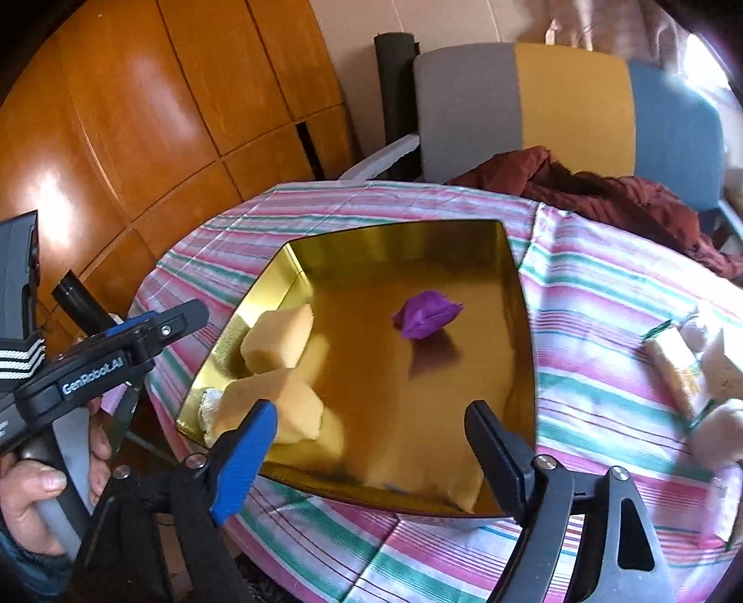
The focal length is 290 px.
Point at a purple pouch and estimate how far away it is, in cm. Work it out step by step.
Location: (425, 316)
Opposite edges: (400, 332), (447, 297)
Apparent size = sqrt((447 - 400)**2 + (332 - 297)**2) = 59 px
Physical size ~ 5.0 cm
Distance from the camera = focal length * physical size / apparent size = 290 * 5.0 / 59 = 24.6 cm
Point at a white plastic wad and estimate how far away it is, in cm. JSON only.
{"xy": [209, 403], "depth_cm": 22.5}
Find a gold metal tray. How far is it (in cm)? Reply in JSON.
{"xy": [522, 324], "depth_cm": 19.7}
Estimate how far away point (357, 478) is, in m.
0.192
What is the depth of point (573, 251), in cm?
28.5
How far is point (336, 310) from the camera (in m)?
0.319
